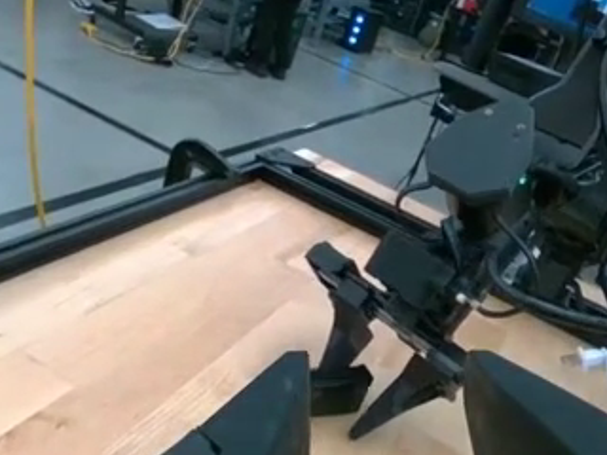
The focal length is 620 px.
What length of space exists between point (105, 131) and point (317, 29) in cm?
298.5

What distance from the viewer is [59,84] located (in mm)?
3375

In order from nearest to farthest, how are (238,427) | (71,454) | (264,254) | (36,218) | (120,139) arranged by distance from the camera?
(238,427) < (71,454) < (264,254) < (36,218) < (120,139)

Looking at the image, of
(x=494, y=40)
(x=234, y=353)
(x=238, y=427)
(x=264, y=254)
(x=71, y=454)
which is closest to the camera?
(x=238, y=427)

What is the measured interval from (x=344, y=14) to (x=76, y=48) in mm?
2413

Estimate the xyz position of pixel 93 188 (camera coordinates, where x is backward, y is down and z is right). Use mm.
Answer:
(-2493, -152, -833)

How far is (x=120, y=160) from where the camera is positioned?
110.57 inches

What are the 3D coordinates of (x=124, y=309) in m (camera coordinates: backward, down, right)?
(-0.470, 0.063, -0.136)

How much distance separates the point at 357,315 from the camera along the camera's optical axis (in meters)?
0.442

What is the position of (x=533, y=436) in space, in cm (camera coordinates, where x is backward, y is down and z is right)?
(-7.5, 2.6, 2.9)

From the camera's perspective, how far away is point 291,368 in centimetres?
9.5

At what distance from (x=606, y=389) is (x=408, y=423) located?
0.249 meters

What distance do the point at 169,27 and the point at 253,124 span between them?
1114 millimetres

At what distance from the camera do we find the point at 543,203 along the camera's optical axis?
44.3 centimetres

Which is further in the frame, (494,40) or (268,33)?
(268,33)

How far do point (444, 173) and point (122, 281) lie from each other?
277mm

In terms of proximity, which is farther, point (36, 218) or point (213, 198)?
point (36, 218)

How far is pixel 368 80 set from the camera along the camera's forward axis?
526.4cm

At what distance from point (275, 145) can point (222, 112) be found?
43.9 cm

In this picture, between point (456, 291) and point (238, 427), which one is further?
point (456, 291)

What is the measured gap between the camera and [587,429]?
7.1cm

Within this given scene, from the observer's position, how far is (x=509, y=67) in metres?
1.123

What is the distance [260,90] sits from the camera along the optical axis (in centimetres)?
444.5
